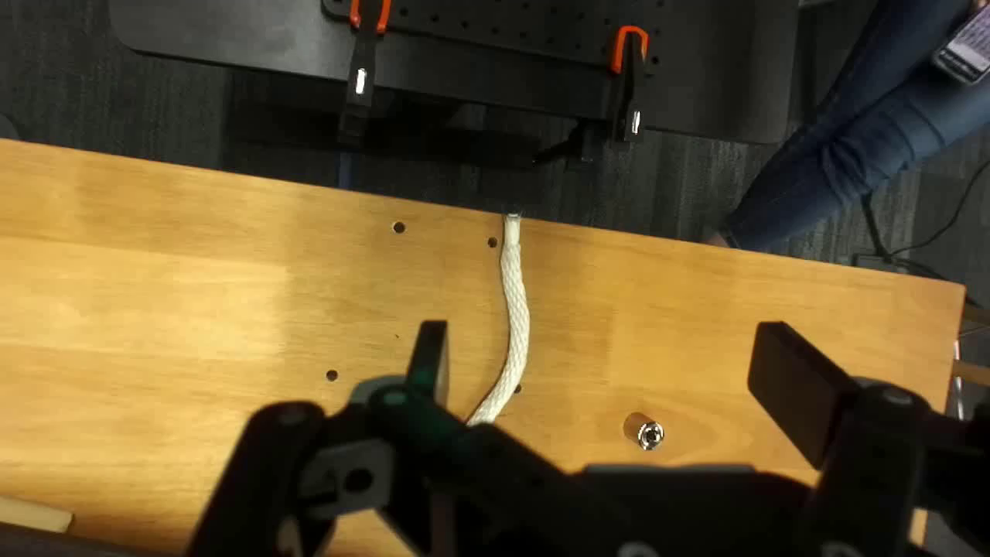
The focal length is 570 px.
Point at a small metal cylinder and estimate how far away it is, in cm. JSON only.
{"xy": [640, 428], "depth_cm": 50.3}
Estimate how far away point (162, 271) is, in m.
0.427
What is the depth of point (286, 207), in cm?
44.6
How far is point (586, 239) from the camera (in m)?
0.509
